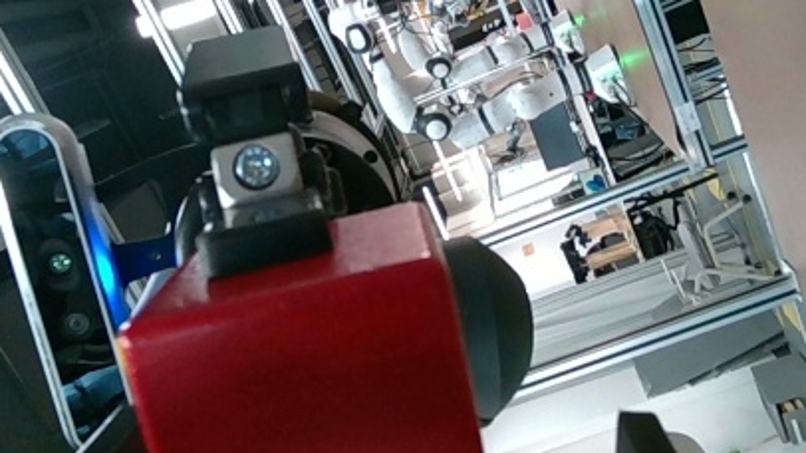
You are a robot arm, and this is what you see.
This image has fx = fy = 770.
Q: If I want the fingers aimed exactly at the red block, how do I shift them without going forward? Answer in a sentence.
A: Go 13 mm left and 25 mm up.
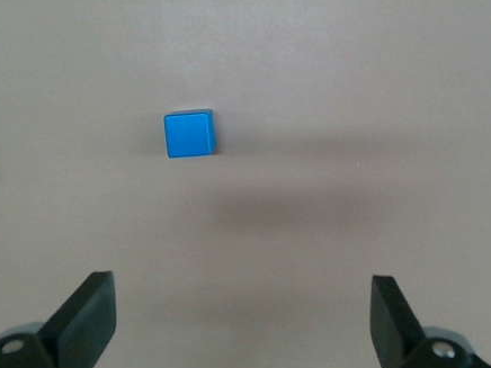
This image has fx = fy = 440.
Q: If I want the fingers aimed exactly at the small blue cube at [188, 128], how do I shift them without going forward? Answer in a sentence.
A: Go 85 mm left and 17 mm up.
